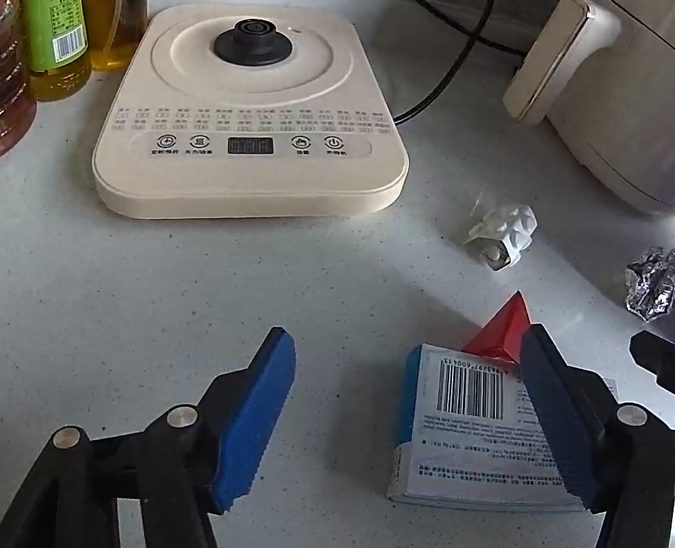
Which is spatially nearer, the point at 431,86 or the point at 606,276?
the point at 606,276

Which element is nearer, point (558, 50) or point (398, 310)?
point (398, 310)

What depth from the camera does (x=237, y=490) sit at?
0.07m

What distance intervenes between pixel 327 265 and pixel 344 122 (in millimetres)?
86

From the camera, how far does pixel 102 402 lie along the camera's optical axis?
6.02 inches

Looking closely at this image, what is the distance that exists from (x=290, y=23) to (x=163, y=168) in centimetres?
19.0

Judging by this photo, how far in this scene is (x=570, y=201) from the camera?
283mm

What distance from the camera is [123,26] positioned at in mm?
253

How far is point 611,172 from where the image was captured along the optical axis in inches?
10.90

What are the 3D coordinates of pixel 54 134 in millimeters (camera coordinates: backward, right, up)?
(-225, -191, 82)

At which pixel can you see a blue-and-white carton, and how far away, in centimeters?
[468,426], 15.3 centimeters

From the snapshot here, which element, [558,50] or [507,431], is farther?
[558,50]

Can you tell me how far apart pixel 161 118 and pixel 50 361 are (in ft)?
0.45

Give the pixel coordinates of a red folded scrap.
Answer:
(503,332)

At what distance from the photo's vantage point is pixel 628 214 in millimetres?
290

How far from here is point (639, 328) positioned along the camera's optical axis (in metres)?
0.22

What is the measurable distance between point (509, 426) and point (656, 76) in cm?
25.8

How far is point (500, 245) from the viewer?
21.5cm

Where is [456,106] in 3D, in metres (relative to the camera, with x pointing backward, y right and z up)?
(-0.323, 0.096, 0.138)
